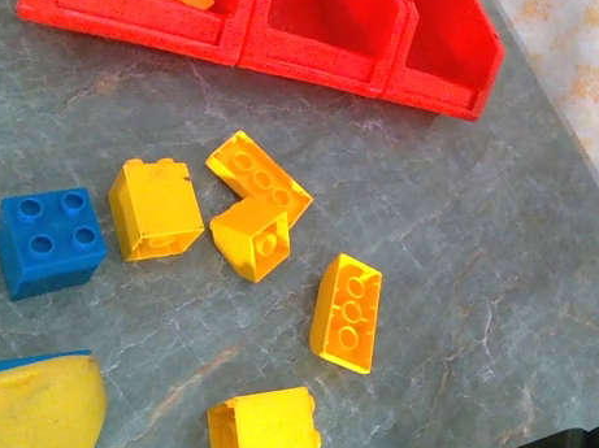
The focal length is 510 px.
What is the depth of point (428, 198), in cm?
42.0
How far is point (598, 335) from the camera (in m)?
0.474
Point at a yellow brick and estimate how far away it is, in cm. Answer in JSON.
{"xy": [238, 162], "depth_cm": 31.4}
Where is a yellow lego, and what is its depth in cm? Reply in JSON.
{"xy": [261, 433], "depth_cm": 22.2}
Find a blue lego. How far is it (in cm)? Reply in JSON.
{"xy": [51, 244], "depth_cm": 19.9}
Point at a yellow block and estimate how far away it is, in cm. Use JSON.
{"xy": [342, 338], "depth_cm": 28.9}
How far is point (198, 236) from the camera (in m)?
0.283
